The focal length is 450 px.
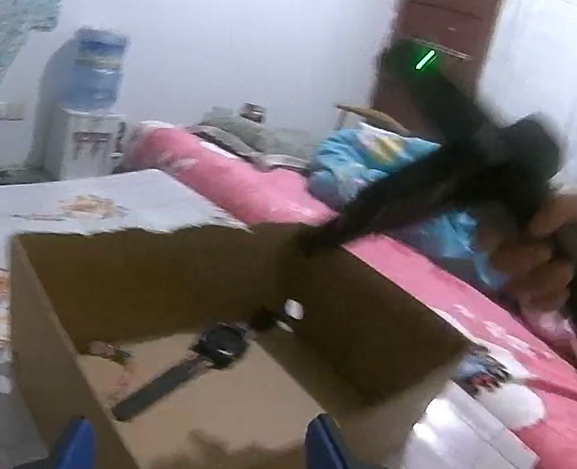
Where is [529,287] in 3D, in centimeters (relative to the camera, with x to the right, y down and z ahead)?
(14.9, 2.5, 24.8)

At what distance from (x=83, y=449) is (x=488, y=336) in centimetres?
63.0

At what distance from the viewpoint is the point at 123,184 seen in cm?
78.5

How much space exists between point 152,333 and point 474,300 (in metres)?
0.57

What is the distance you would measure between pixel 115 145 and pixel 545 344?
6.407 feet

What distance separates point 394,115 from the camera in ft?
10.40

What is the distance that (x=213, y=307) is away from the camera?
1.439 feet

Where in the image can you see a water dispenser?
[95, 116]

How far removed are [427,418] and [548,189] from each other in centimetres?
28.8

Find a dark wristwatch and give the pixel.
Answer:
[194,365]

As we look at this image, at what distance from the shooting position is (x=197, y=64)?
2.33 metres

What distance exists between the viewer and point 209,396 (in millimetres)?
355

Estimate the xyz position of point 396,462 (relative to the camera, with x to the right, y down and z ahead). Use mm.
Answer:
(104, 195, 358)

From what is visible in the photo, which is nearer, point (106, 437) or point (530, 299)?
point (106, 437)

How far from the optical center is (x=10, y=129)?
5.957 feet

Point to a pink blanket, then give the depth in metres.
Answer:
(559, 409), 0.490 metres

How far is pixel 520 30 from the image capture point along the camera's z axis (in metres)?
2.45

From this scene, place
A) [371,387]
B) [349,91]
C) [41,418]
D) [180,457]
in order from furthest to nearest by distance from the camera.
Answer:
[349,91], [371,387], [180,457], [41,418]

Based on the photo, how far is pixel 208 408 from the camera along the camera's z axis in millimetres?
342

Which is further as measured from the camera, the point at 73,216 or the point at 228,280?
the point at 73,216

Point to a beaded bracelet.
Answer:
[110, 352]
